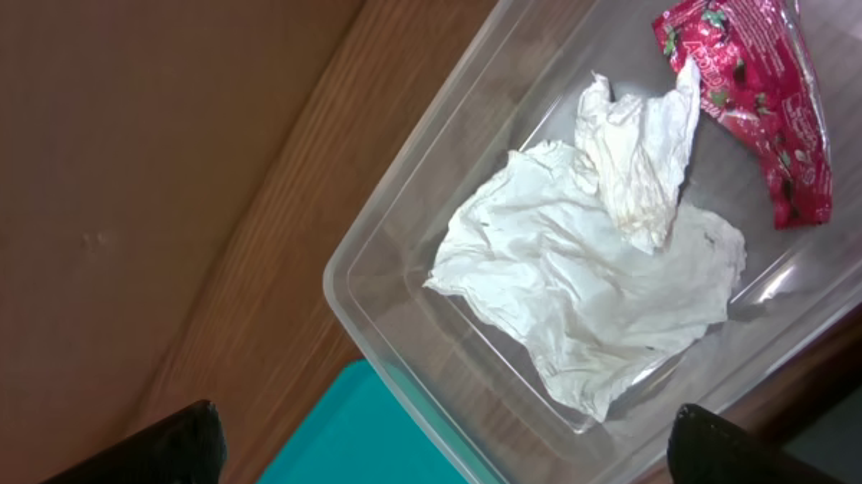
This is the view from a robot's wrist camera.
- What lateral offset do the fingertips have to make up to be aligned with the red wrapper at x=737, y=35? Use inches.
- right 6.1 in
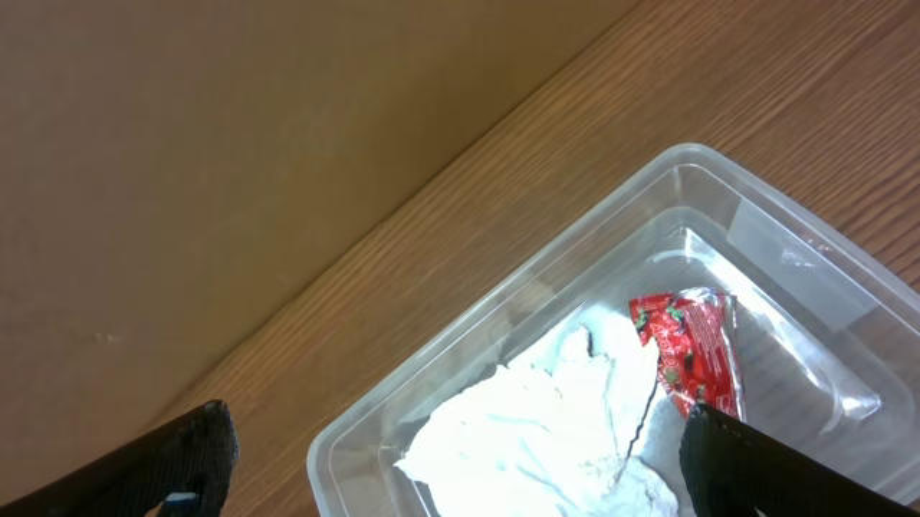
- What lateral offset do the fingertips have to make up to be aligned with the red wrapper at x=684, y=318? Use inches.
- right 6.0 in
